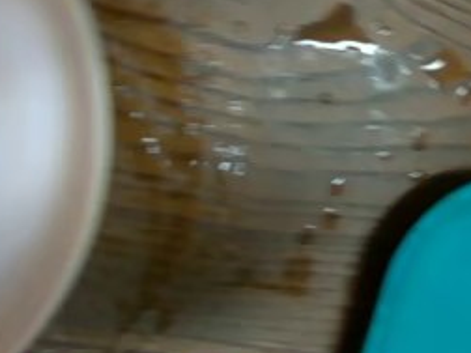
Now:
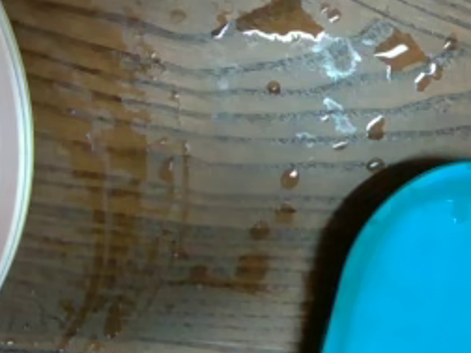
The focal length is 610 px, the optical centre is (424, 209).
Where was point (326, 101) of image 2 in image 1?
[374, 113]
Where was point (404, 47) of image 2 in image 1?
[450, 63]
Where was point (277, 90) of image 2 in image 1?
[329, 100]
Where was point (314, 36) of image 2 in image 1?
[366, 49]
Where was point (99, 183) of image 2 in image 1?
[157, 185]
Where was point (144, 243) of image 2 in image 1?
[196, 244]
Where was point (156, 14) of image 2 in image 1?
[219, 23]
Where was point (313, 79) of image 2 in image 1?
[362, 90]
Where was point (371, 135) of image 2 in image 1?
[414, 146]
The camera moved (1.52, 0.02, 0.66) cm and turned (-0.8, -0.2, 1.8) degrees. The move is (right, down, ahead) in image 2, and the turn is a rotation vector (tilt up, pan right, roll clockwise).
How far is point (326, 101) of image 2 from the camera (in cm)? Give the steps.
In image 1: (374, 113)
Lens distortion: small
Corrected for the turn = (374, 113) rotated by (0.8, 0.2, -1.8) degrees = (373, 106)
Disparity in x = 373 - 326 = 47 px
Pixels from centre = 373 - 424 = -51 px
Depth = (focal length * move right - pixels from centre * move ahead) / disparity = (610 * 1.52 - (-51) * 0.66) / 47 = (927.2 - (-33.66)) / 47 = 960.86 / 47 = 20.4 cm
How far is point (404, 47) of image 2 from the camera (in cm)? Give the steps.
In image 1: (450, 63)
Lens distortion: small
Corrected for the turn = (450, 63) rotated by (0.8, 0.2, -1.8) degrees = (447, 53)
Disparity in x = 447 - 404 = 43 px
Pixels from centre = 447 - 424 = 23 px
Depth = (focal length * move right - pixels from centre * move ahead) / disparity = (610 * 1.52 - 23 * 0.66) / 43 = (927.2 - 15.18) / 43 = 912.02 / 43 = 21.2 cm
